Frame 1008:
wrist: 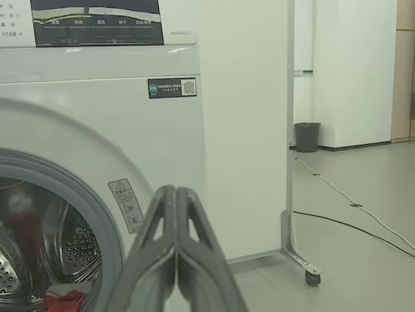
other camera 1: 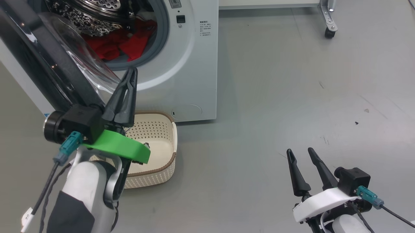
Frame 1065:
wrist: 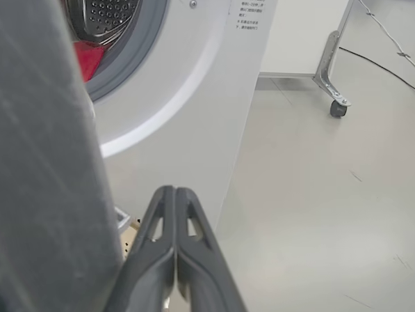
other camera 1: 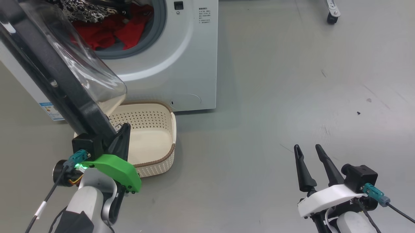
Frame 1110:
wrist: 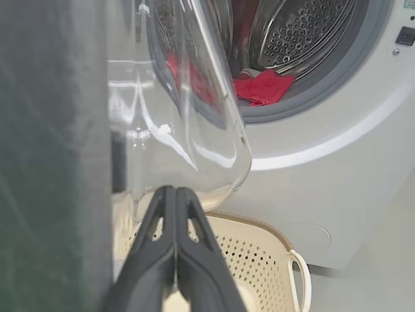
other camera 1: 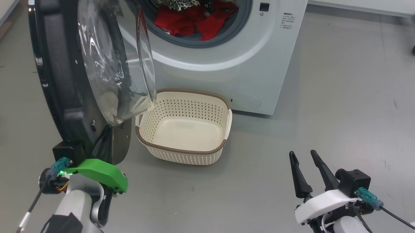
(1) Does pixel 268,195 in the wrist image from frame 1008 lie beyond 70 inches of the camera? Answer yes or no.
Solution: No
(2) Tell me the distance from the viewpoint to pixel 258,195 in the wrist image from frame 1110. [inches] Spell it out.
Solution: Twenty inches
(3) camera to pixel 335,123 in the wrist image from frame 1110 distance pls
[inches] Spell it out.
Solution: Eighteen inches
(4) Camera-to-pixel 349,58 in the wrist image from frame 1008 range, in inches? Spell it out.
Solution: One hundred twelve inches
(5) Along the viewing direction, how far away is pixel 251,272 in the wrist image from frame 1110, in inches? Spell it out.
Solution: Twenty inches
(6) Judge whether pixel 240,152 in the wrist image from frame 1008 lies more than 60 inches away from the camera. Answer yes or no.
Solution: No
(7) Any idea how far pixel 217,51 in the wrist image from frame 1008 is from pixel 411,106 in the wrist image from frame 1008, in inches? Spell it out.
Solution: One hundred thirteen inches
